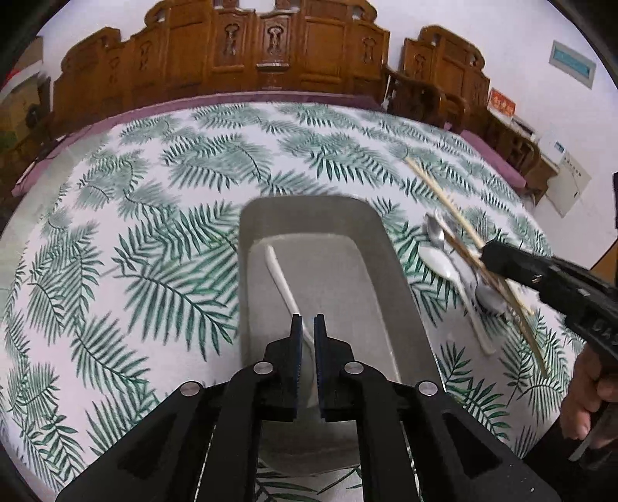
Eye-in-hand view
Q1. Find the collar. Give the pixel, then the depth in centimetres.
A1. I can't tell, because I don't see any collar.

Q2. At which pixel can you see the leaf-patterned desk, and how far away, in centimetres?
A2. [155, 232], 23 centimeters

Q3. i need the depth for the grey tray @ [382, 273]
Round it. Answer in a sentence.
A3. The camera depth at the grey tray @ [382, 273] is 21 centimeters.

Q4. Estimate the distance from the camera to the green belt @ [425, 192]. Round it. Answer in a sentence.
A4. This photo doesn't show any green belt.

